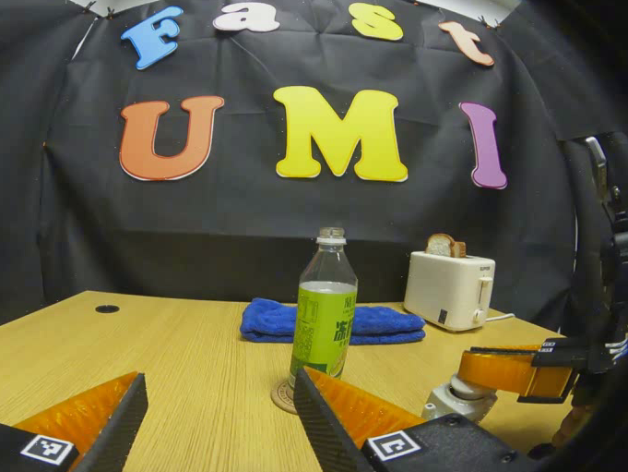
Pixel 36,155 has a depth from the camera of 490 millimetres.
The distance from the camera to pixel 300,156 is 679 millimetres.
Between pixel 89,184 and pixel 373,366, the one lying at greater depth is pixel 89,184.
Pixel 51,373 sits 207 millimetres from the camera.
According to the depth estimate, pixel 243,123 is 668 millimetres from the camera.
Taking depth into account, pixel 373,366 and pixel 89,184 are 767 millimetres apart.
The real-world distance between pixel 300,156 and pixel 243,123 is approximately 168 millimetres.
